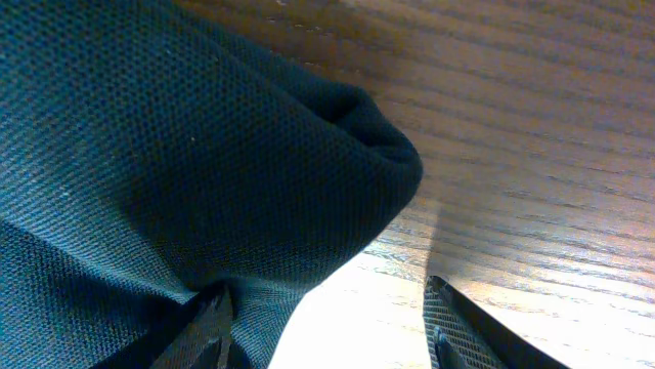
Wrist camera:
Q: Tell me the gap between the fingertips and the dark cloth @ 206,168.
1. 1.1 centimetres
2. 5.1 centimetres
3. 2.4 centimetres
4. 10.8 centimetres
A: 2
